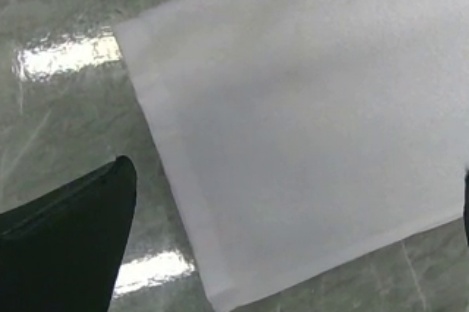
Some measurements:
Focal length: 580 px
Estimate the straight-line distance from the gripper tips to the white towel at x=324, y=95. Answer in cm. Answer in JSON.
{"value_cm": 19.1}
